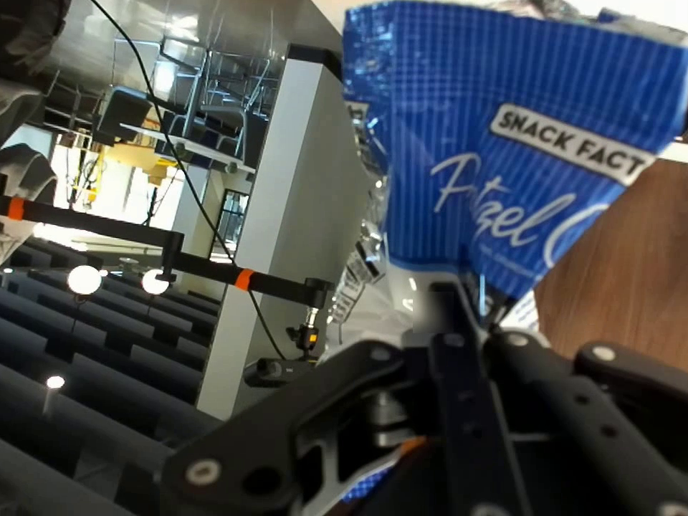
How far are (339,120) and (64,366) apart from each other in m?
2.88

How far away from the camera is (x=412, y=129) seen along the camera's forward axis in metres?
0.13

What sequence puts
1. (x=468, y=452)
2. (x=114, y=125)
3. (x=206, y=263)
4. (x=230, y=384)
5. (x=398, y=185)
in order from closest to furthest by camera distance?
1. (x=468, y=452)
2. (x=398, y=185)
3. (x=206, y=263)
4. (x=230, y=384)
5. (x=114, y=125)

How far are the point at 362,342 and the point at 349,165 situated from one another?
4033 millimetres

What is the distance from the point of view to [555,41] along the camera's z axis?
0.11m

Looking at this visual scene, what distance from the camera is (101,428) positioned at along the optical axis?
3.45 meters

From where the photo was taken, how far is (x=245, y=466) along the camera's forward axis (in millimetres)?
87

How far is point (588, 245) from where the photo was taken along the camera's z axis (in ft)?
2.47

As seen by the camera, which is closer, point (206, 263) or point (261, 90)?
point (206, 263)

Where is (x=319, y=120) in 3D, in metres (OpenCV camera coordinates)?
(-0.162, -0.933, 3.580)

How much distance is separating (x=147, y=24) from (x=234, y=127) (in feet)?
4.01

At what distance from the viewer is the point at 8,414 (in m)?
3.43

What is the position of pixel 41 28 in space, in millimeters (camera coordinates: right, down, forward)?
(-769, -586, 1366)

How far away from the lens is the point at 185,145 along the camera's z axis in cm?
477.7

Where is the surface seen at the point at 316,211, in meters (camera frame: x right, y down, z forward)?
(-0.199, -0.336, 3.830)

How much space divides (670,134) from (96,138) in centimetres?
563.6

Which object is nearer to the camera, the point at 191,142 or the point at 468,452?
the point at 468,452

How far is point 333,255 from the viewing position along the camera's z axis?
13.821 feet

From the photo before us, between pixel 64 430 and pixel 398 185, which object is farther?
pixel 64 430

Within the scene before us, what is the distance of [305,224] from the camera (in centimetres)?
373.9

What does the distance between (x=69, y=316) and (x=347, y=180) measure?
3071mm

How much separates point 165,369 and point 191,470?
4.73 m

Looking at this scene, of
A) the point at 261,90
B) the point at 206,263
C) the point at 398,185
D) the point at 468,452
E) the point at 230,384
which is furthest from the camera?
the point at 261,90
